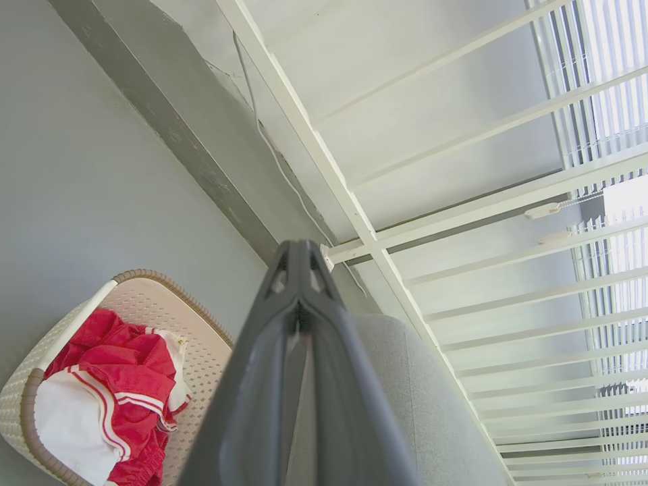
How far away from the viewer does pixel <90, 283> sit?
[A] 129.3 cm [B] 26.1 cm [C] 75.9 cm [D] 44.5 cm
D
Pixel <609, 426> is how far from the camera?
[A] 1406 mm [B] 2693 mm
A
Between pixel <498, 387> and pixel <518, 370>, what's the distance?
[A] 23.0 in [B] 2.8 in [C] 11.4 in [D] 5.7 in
D
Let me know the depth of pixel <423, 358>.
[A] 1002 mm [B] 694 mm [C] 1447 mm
B
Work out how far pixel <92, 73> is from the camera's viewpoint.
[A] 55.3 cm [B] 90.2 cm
A
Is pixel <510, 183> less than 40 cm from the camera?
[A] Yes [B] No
B
